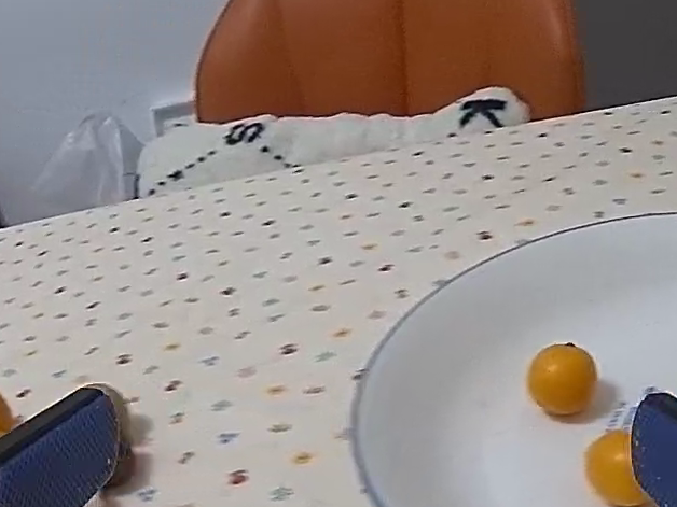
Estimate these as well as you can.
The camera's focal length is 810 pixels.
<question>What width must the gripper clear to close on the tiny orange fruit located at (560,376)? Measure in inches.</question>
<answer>1.0 inches.</answer>
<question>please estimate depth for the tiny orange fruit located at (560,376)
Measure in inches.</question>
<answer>10.3 inches.</answer>
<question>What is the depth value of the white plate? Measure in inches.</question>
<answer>9.9 inches.</answer>
